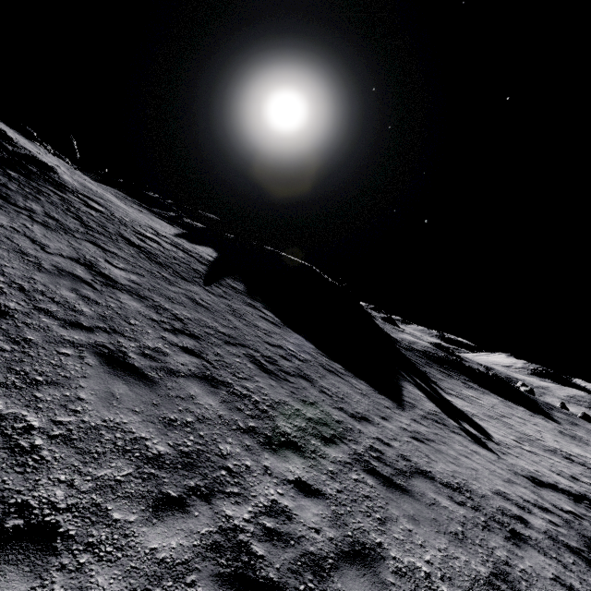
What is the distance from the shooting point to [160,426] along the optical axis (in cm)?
461

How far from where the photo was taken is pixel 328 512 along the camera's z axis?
469 cm

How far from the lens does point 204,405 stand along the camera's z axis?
18.6 ft

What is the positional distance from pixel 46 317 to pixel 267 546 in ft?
18.2

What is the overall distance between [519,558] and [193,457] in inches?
272

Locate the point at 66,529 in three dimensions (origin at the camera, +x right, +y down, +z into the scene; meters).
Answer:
(-2.18, 2.23, 2.81)

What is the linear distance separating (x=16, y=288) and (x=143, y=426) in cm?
428

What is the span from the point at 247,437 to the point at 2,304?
5.05 m

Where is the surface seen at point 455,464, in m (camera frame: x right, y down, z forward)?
(5.00, 5.29, 9.23)

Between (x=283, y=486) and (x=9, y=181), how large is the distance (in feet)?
56.1

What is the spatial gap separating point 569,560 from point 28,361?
11.8 metres

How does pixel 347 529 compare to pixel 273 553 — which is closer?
pixel 273 553

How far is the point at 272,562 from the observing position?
347 cm

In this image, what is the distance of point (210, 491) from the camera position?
4.00 meters

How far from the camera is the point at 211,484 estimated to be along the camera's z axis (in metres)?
4.12

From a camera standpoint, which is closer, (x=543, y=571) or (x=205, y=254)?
(x=543, y=571)

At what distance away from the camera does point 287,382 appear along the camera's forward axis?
8.76 meters

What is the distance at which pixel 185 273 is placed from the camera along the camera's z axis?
569 inches

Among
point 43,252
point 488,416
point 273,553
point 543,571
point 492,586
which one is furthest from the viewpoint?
point 488,416

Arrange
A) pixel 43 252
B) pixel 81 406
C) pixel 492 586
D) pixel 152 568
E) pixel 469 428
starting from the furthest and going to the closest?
pixel 469 428 > pixel 43 252 > pixel 492 586 > pixel 81 406 > pixel 152 568

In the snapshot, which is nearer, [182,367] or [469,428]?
[182,367]

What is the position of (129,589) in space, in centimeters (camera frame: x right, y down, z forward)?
(-147, 261, 262)

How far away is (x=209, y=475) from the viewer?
424 cm
